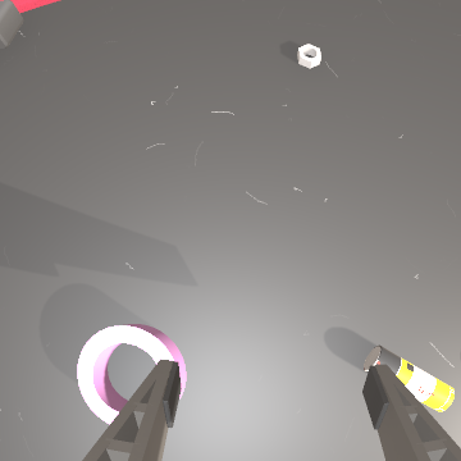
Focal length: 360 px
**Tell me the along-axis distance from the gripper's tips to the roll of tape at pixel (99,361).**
24 mm.

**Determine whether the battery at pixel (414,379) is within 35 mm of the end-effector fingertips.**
No.

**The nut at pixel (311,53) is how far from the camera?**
196 mm.

